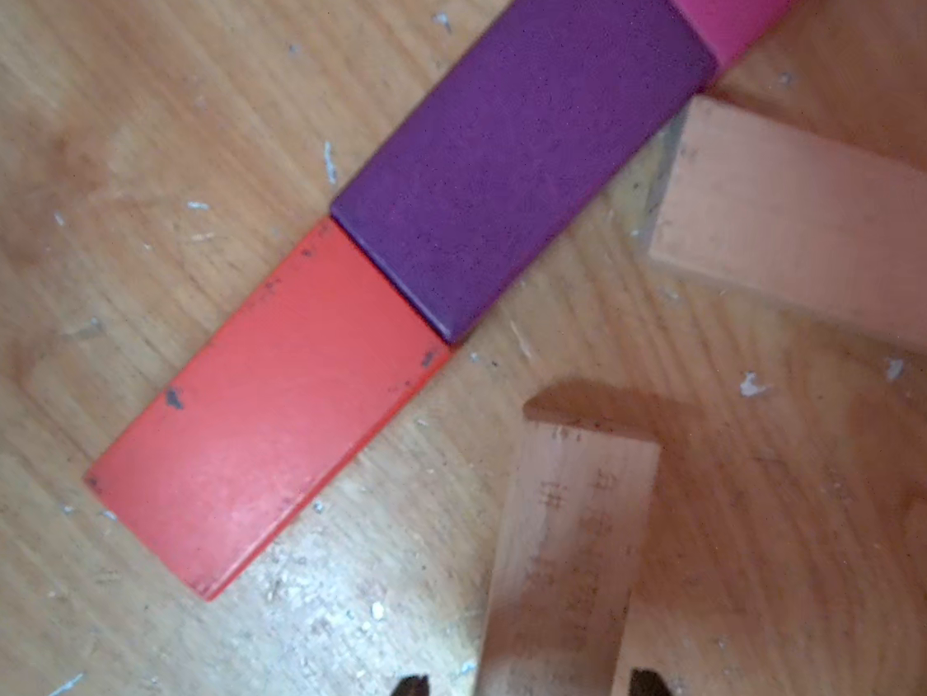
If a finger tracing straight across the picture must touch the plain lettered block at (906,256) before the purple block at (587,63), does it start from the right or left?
Right
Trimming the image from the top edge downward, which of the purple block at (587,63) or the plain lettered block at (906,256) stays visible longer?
The plain lettered block
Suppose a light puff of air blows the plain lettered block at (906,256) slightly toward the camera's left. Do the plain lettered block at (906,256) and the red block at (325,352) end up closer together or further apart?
Closer together
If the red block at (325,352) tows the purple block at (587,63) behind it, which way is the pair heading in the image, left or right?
Left
